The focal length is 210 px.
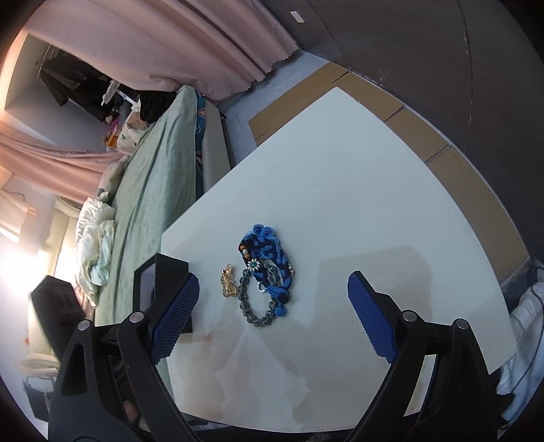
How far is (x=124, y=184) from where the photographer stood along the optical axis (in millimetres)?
1153

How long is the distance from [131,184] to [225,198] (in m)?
0.964

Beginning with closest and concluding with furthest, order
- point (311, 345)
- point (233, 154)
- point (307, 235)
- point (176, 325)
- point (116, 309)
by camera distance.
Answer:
point (176, 325) → point (311, 345) → point (307, 235) → point (116, 309) → point (233, 154)

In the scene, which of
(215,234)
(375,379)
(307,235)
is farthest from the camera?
(215,234)

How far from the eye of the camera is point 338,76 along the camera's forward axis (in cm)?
90.7

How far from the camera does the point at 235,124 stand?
1.367 meters

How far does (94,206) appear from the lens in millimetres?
1124

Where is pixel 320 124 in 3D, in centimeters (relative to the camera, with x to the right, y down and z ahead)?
(6.1, -11.9, 24.4)

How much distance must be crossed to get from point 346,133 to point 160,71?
1.468 m

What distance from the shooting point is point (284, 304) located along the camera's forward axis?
192 mm

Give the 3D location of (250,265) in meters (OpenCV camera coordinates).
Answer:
(-0.023, 0.048, 0.211)

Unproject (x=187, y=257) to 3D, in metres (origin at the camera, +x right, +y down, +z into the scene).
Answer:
(-0.141, 0.065, 0.323)

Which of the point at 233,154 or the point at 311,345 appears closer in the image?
the point at 311,345

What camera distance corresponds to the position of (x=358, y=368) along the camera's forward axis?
125 millimetres

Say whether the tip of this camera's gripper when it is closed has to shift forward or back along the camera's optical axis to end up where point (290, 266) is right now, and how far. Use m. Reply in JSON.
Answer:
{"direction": "forward", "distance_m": 0.068}

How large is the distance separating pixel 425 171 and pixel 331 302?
14.3 cm

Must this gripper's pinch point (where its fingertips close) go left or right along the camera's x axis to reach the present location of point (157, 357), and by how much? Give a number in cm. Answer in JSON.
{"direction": "left", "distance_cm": 4.6}

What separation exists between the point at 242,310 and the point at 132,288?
427mm

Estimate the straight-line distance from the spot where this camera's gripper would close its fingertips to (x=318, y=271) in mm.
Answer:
69

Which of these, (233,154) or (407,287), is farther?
(233,154)

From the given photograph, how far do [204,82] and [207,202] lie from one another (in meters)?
1.420

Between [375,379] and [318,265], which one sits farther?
[318,265]

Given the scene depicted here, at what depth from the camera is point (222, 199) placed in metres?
0.317

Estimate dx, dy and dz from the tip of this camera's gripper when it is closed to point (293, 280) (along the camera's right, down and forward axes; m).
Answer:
(0.019, 0.023, 0.066)

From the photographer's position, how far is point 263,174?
0.278m

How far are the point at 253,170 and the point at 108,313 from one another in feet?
2.747

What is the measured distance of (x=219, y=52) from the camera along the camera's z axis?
1072mm
